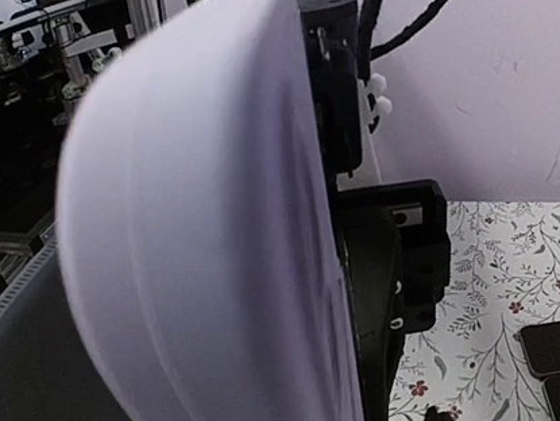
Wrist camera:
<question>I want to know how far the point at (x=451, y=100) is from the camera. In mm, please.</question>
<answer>Roughly 670 mm.</answer>
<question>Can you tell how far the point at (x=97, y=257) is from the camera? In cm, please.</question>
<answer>That's 3.8 cm.</answer>
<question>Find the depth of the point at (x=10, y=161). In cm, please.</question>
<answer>Somewhere near 328.6 cm.</answer>
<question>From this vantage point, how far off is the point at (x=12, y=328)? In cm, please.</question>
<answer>I'd estimate 59.3 cm.</answer>
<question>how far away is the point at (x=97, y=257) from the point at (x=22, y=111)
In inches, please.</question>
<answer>About 161.1 in, straight-line.</answer>
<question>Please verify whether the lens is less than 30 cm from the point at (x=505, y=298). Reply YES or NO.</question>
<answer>NO</answer>
